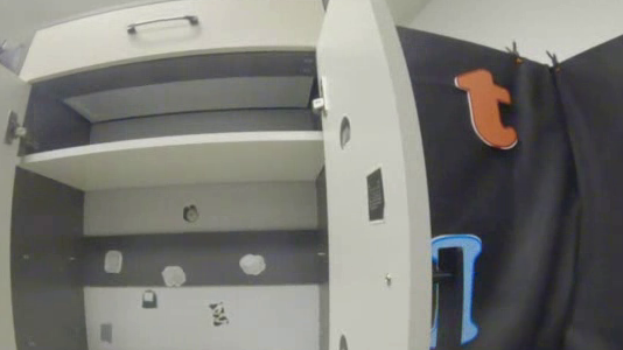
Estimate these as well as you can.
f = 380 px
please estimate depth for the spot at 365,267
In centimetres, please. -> 30.3 centimetres
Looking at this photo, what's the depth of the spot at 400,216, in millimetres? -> 235 millimetres
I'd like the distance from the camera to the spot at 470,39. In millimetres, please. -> 1633 millimetres
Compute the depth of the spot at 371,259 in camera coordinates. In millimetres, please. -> 289 millimetres
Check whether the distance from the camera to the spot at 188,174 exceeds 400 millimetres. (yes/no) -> yes
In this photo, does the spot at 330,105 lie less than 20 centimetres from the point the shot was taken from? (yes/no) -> no
